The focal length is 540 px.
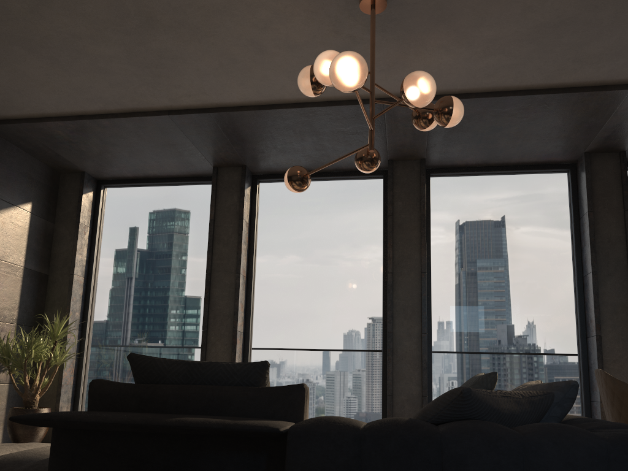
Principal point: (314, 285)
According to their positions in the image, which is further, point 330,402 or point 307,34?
point 330,402

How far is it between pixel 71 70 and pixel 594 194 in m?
4.81

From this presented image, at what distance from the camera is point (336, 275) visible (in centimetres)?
581

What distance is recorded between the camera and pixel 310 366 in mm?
5686

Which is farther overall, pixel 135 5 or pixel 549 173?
pixel 549 173

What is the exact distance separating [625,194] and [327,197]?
2956mm

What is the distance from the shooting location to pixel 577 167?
553 centimetres

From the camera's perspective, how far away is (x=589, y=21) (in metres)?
3.51

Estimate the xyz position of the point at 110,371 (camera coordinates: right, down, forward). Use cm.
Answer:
(-226, 97, 603)

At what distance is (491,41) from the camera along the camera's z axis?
3747mm

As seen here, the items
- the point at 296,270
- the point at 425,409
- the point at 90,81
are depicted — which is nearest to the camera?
the point at 425,409

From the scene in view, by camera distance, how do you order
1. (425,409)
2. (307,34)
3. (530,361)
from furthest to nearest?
(530,361) → (307,34) → (425,409)

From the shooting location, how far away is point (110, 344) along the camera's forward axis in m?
6.09

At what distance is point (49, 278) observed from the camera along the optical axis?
6.06 meters

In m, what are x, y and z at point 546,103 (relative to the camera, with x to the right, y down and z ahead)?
(1.90, -1.49, 4.44)

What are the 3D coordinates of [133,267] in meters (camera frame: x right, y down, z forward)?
(-2.07, -0.21, 6.22)

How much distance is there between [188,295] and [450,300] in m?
2.84

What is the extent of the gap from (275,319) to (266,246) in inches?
32.4

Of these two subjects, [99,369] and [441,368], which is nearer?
[441,368]

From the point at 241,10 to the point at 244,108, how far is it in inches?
49.0

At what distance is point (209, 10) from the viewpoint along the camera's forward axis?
11.5ft

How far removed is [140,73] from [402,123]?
2243 mm

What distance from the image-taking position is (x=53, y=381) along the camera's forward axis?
5834mm
